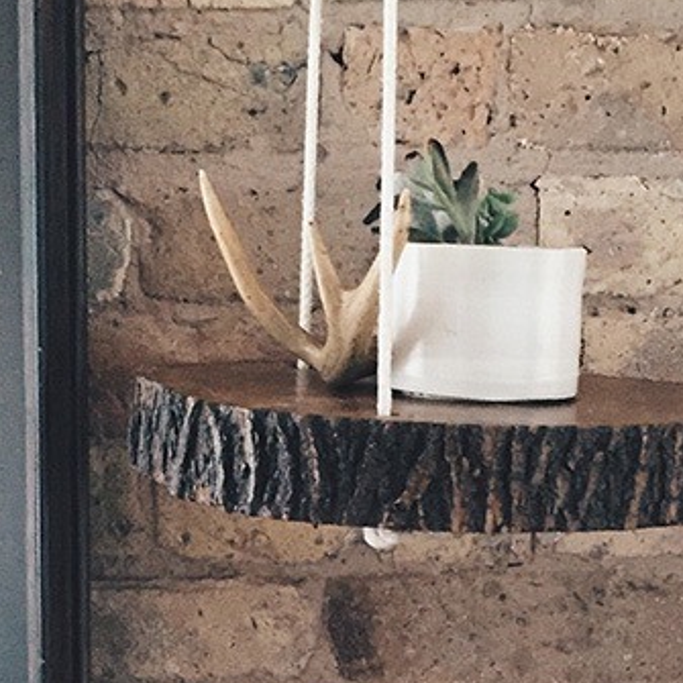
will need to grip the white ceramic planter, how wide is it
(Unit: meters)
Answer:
0.08 m
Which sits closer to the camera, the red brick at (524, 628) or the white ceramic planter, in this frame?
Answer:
the white ceramic planter
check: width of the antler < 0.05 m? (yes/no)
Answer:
no
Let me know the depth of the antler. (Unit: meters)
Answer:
1.04 m
